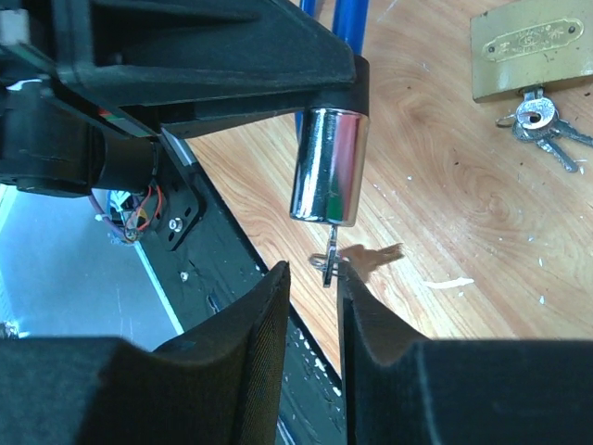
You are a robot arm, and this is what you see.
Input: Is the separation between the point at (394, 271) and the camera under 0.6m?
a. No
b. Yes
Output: b
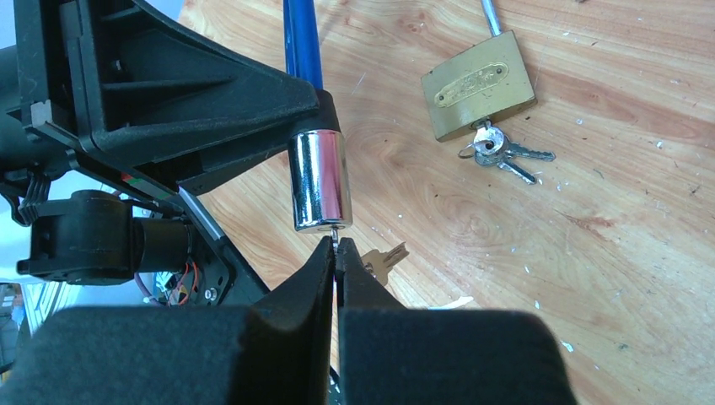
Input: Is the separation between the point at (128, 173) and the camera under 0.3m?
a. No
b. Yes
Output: b
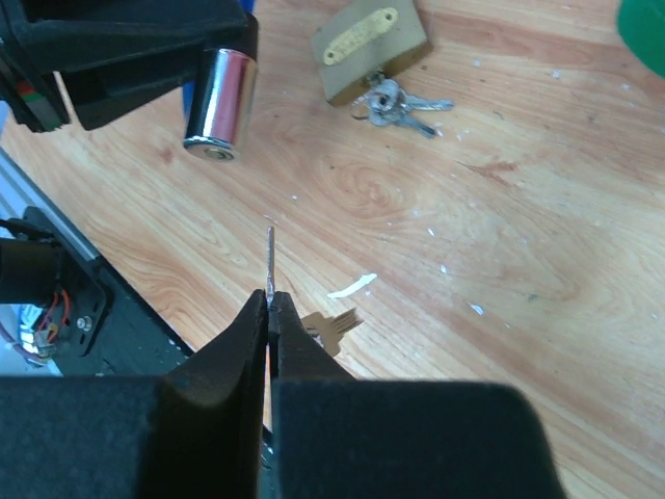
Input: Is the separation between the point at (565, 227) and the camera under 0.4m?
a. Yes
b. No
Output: a
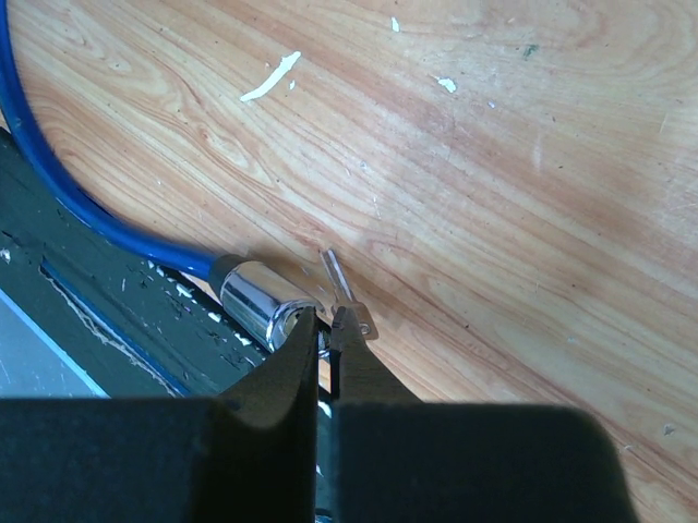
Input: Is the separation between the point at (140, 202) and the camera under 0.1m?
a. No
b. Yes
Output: a
